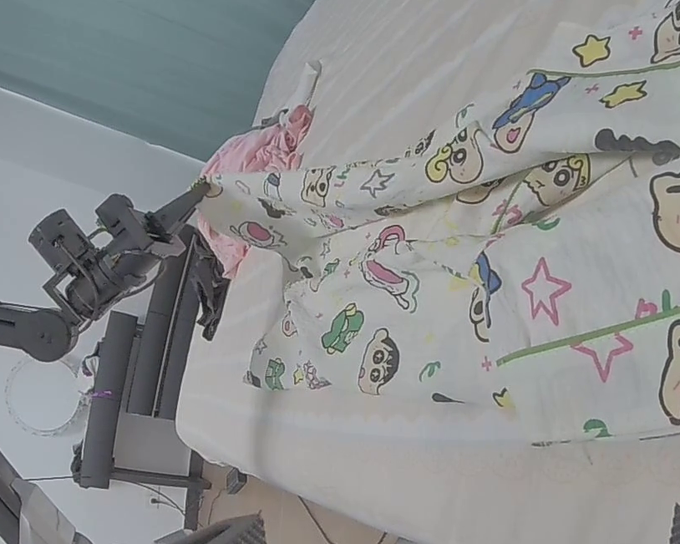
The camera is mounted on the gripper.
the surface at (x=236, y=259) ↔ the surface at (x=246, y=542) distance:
876 mm
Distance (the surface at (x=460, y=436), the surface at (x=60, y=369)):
2962 mm
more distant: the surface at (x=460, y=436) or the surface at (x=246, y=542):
the surface at (x=460, y=436)
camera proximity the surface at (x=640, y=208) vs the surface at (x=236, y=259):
the surface at (x=640, y=208)
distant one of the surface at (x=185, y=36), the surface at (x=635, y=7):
the surface at (x=185, y=36)
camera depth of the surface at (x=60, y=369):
2517 mm
